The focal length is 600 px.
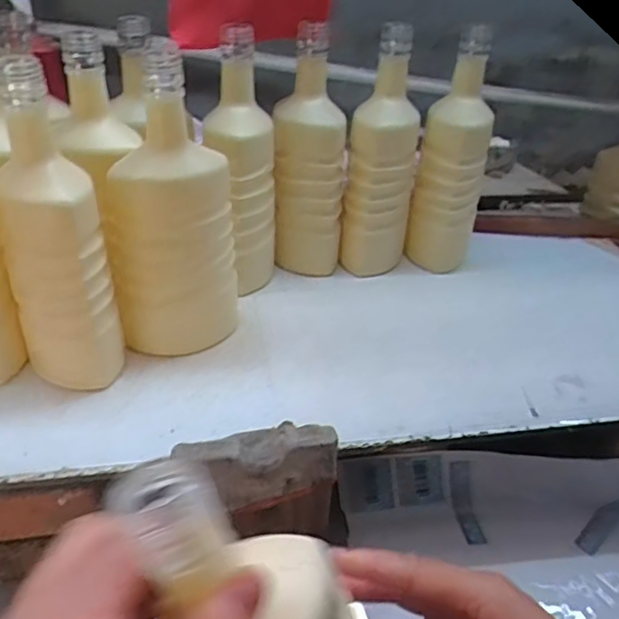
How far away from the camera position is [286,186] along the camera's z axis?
2.044 ft

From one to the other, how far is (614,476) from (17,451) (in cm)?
52.1

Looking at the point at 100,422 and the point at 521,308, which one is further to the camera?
the point at 521,308

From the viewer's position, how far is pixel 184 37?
52.0cm

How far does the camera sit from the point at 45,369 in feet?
1.642

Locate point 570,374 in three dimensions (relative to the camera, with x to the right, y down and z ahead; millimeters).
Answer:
(238, 59, 544)

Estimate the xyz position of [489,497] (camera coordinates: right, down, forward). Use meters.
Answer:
(0.174, 0.181, 0.577)

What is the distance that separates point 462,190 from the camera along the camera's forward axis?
2.011 feet

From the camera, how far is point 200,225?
489 millimetres

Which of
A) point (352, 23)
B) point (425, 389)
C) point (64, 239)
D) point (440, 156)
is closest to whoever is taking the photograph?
point (64, 239)

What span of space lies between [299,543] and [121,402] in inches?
11.04

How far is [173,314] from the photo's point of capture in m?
0.530

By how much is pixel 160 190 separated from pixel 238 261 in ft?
0.489

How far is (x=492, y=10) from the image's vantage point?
3.205 ft

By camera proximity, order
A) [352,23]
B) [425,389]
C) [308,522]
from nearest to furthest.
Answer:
[308,522] < [425,389] < [352,23]

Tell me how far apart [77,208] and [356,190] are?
0.293 m

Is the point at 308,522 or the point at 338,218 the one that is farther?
the point at 338,218

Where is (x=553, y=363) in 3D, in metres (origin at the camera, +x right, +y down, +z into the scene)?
(0.231, 0.051, 0.565)

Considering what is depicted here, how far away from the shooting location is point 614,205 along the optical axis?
777mm

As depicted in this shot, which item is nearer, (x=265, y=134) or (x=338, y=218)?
(x=265, y=134)

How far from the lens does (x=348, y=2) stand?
2.815 ft

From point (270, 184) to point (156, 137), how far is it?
0.159 meters

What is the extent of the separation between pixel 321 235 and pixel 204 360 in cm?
18.6
